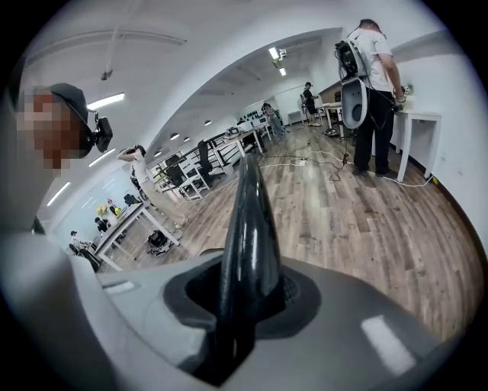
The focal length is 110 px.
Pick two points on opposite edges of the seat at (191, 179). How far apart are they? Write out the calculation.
Actual size: about 57.3 cm
Opposite edges: (179, 188), (200, 174)
Size in pixels = sqrt((200 - 179)^2 + (188 - 174)^2) = 25 px
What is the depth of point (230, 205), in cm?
173.5
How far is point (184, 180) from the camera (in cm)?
287.6
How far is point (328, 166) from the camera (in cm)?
151.3
